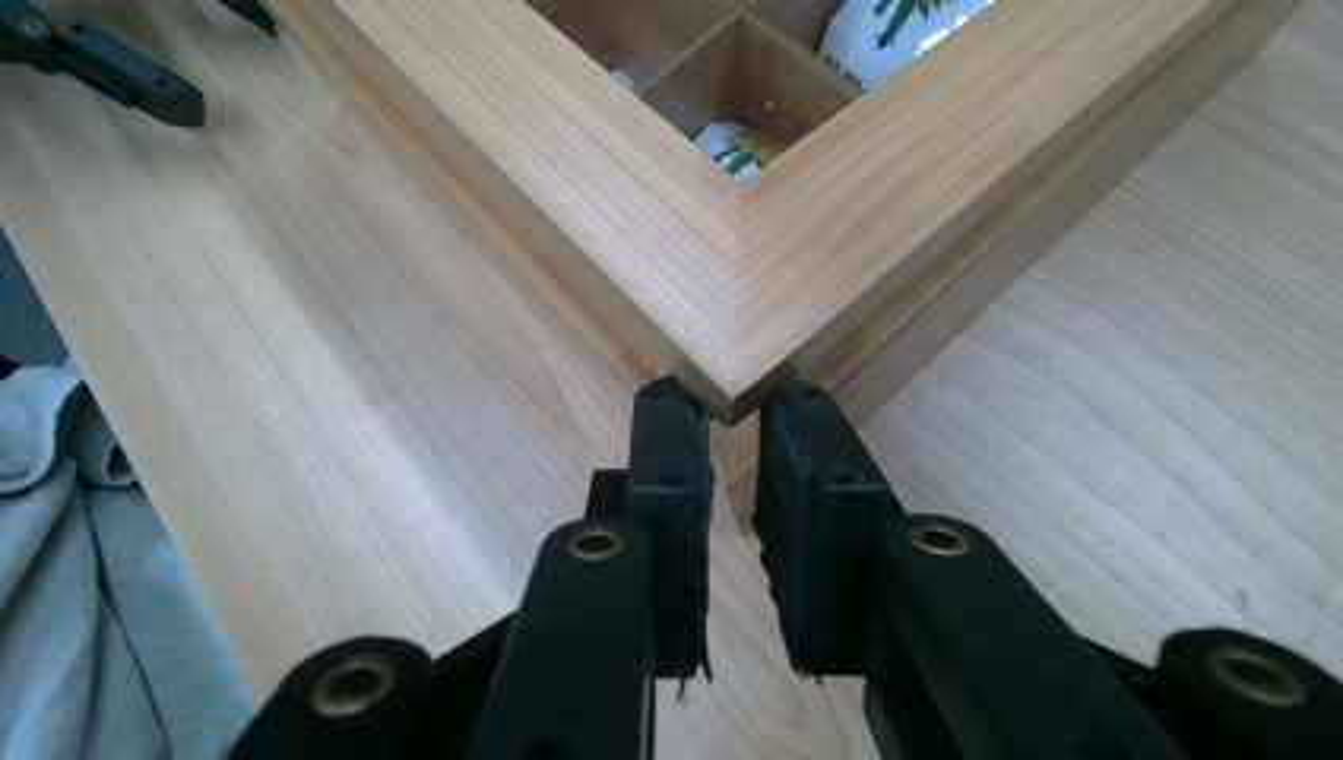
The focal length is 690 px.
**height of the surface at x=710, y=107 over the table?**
5.4 centimeters

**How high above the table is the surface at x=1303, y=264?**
0.0 centimeters

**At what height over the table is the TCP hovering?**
9.1 centimeters

